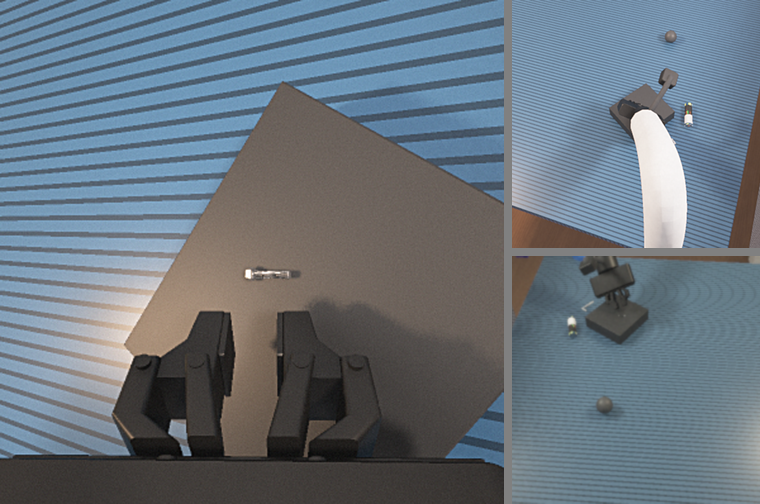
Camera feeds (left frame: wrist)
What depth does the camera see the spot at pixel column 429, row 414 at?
12.4 centimeters
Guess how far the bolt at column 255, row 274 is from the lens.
15.5 centimeters
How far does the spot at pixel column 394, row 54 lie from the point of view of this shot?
17.9 centimeters
